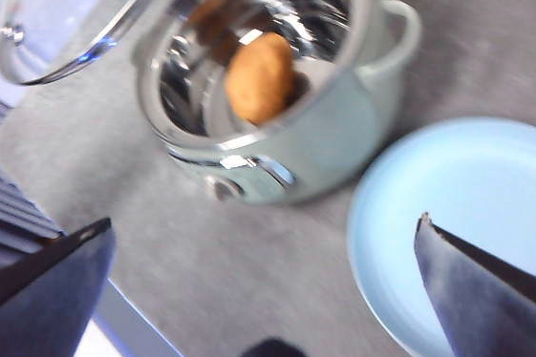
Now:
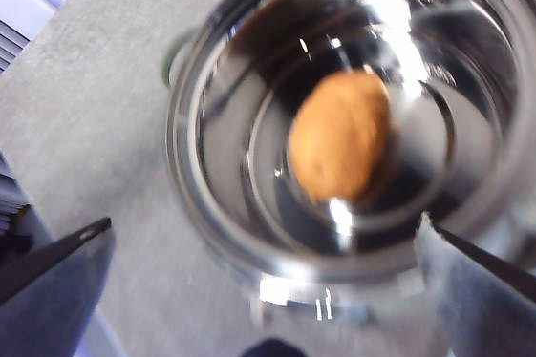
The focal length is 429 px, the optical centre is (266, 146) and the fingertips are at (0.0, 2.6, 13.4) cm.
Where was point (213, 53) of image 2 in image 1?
[168, 32]
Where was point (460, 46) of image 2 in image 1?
[330, 12]
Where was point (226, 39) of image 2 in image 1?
[178, 22]
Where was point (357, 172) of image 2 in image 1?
[272, 95]
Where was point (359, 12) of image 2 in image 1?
[266, 8]
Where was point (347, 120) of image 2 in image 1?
[259, 61]
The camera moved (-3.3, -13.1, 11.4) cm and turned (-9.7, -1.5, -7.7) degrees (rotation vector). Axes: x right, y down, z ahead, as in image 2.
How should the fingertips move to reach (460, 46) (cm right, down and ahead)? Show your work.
Same point in image 1: (330, 12)
Lens distortion: small
Without the rotation = (330, 12) rotated by (9.7, 1.5, 7.7) degrees = (370, -62)
Disparity in y = -62 - 46 = -108 px
Pixels from centre = -62 - 146 = -208 px
Depth = (focal length · move down - pixels from centre · move ahead) / disparity = (429 · (-13.1) - (-208) · 11.4) / (-108) = (-5619.9 - (-2371.2)) / (-108) = -3248.7 / (-108) = 30.1 cm
Right of the camera ≈ 13.4 cm
Down from the camera ≈ -7.0 cm
Offset = (right, down, depth) - fingertips = (13.4, -7.0, 30.1) - (0.0, 2.6, 13.4) = (13.4, -9.6, 16.7) cm
Between the fingers? no
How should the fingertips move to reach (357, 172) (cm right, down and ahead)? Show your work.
Same point in image 1: (272, 95)
Lens distortion: small
Without the rotation = (272, 95) rotated by (9.7, 1.5, 7.7) degrees = (296, 21)
Disparity in y = 21 - 172 = -151 px
Pixels from centre = 21 - 146 = -125 px
Depth = (focal length · move down - pixels from centre · move ahead) / disparity = (429 · (-13.1) - (-125) · 11.4) / (-151) = (-5619.9 - (-1425)) / (-151) = -4194.9 / (-151) = 27.8 cm
Right of the camera = (x - centre x) · depth / focal length = (357 - 266) · 27.8 / 429 = 5.9 cm
Down from the camera = (y - centre y) · depth / focal length = (172 - 146) · 27.8 / 429 = 1.7 cm
Offset = (right, down, depth) - fingertips = (5.9, 1.7, 27.8) - (0.0, 2.6, 13.4) = (5.9, -0.9, 14.4) cm
Between the fingers? no
